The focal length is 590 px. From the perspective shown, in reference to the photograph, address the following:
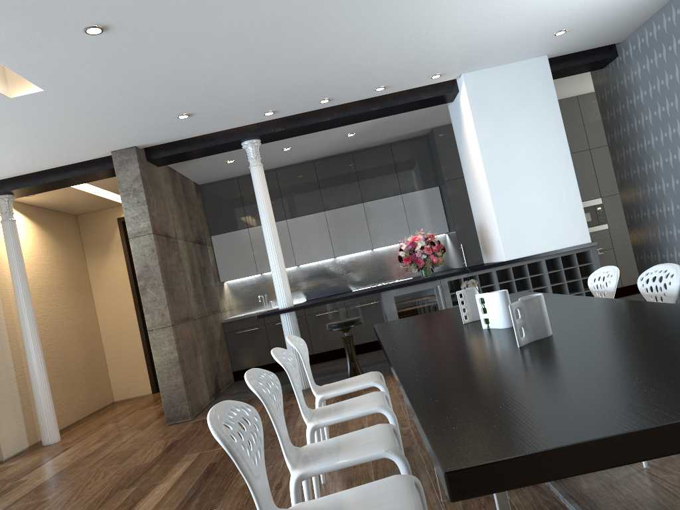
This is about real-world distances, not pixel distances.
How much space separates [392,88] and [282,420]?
4.63m

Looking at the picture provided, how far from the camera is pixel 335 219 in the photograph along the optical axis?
29.4 feet

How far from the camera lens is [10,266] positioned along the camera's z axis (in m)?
6.76

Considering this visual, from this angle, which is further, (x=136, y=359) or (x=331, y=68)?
(x=136, y=359)

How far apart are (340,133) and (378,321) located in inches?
107

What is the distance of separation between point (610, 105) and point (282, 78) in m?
4.11

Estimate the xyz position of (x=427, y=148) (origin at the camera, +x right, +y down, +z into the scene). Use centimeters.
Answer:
(133, -163, 899)

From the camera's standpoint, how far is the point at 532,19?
5190mm

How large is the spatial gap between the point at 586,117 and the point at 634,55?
7.65ft

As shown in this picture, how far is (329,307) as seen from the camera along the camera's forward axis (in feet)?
27.9

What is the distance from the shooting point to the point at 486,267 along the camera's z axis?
6.24 m

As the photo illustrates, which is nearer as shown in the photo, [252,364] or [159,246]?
[159,246]

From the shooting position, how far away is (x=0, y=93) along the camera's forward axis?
4.35 metres

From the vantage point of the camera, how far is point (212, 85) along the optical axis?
5107 millimetres

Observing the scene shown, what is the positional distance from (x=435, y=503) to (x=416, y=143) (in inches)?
272

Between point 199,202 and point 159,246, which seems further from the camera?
point 199,202

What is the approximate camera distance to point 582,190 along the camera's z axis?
27.9 feet

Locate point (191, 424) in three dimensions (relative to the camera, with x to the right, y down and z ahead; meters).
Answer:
(-1.51, 1.73, 6.01)

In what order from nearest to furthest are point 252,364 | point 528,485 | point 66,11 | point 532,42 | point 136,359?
point 528,485 < point 66,11 < point 532,42 < point 252,364 < point 136,359

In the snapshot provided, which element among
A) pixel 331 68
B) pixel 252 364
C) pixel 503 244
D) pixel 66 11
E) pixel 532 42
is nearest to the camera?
pixel 66 11

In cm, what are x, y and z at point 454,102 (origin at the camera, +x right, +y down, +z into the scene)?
(135, -179, 693)

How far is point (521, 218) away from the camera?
626 centimetres

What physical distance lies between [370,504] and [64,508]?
3.14m
